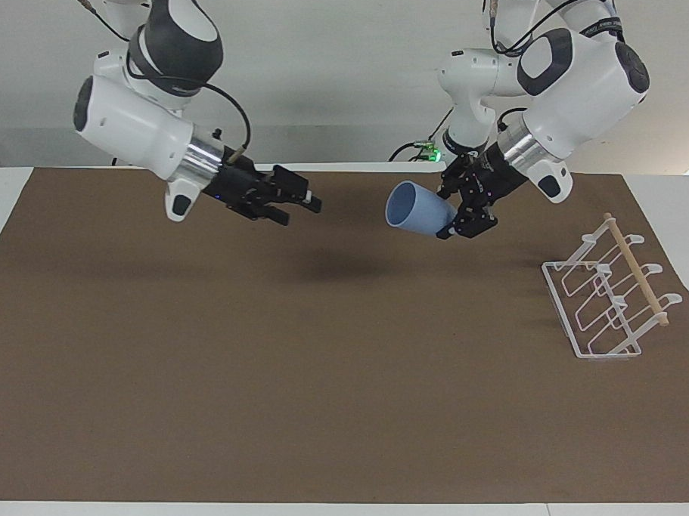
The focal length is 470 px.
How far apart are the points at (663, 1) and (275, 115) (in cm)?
137.0
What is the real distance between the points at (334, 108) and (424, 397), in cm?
128.5
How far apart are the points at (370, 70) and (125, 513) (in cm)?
153.8
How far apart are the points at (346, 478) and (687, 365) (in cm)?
73.3
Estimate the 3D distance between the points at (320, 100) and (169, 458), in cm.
141.1
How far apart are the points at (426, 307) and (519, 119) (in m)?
0.471
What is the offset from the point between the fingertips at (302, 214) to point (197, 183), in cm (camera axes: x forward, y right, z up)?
-12.7, -13.8, 2.8
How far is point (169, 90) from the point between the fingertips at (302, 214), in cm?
26.9
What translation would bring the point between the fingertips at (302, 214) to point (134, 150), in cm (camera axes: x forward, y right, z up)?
-17.8, -20.3, 6.0
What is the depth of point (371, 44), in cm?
161.8
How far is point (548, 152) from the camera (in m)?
0.621
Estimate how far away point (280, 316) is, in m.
0.988
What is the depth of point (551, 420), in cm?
86.4
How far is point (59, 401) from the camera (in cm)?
87.2
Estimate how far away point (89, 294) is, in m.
1.007
